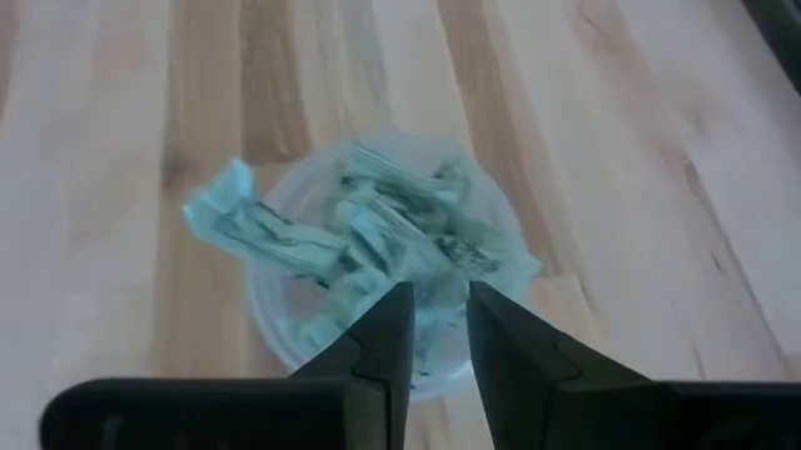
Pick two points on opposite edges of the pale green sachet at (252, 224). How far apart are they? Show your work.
True span ≈ 5.4 cm
Endpoints: (203, 186), (329, 283)
Span in the image = √((329 − 203)² + (283 − 186)²) = 159 px
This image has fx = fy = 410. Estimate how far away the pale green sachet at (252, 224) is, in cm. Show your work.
Distance = focal length × true span / span in the image = 410 × 5.4 / 159 = 13.9 cm
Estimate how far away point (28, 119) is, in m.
0.23
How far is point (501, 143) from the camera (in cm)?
23.7
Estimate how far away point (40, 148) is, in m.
0.22
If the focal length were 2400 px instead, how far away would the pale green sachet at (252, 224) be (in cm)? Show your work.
Distance = focal length × true span / span in the image = 2400 × 5.4 / 159 = 81.5 cm
